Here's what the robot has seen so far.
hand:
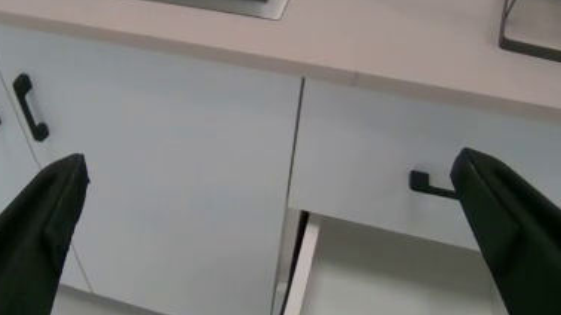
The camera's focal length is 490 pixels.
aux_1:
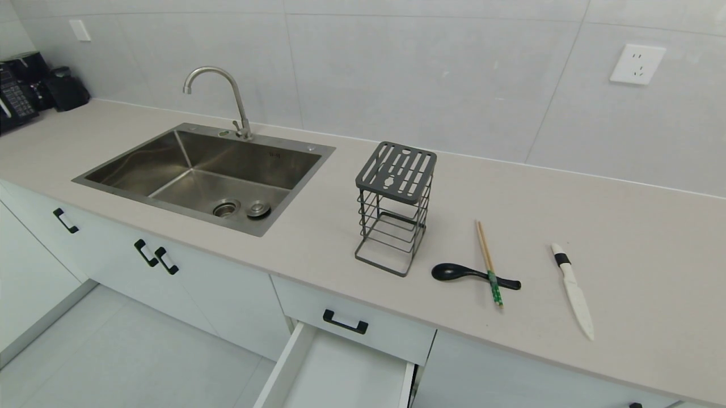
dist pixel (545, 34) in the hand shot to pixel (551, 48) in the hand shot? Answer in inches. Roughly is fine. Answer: 1
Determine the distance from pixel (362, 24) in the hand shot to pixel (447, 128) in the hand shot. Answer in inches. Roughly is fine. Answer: 6
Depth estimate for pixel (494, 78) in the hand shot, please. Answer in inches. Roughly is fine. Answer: 19
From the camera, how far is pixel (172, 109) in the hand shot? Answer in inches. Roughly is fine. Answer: 22
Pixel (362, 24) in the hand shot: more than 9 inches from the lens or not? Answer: yes
